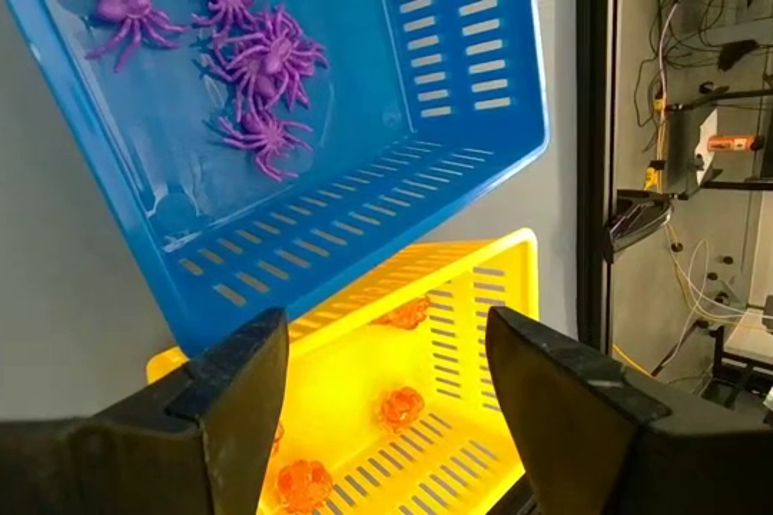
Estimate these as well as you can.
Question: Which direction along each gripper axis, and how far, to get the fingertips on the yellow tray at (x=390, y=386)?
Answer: right by 0.012 m, down by 0.079 m and forward by 0.087 m

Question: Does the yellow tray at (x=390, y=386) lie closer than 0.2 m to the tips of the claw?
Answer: yes

